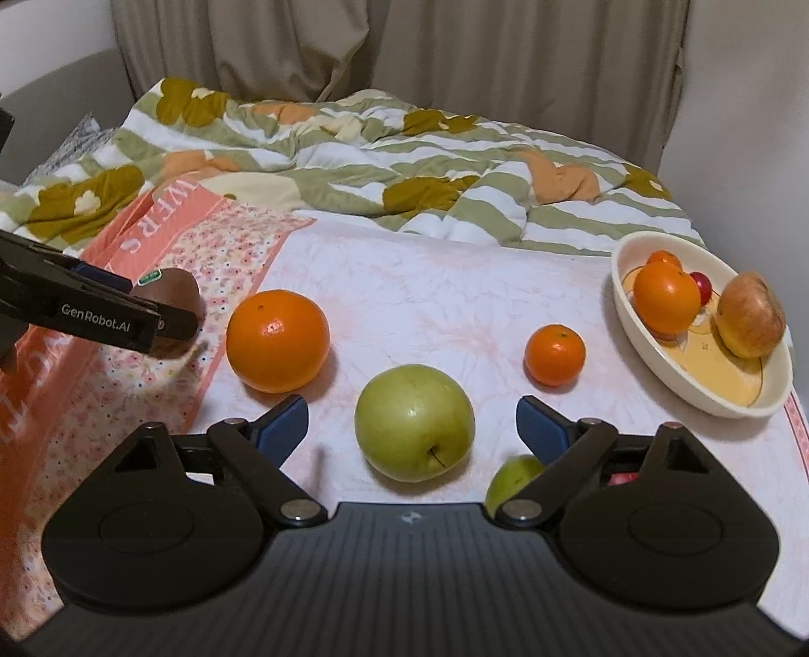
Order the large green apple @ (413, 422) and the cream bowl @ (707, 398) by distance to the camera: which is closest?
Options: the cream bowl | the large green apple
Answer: the large green apple
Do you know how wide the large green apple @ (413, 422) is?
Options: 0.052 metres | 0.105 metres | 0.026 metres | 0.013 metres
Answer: 0.052 metres
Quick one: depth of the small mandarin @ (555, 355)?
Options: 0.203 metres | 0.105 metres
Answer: 0.203 metres
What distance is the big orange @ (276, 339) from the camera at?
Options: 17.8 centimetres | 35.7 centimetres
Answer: 17.8 centimetres
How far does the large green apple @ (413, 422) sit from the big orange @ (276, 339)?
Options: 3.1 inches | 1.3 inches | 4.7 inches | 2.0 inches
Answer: 3.1 inches
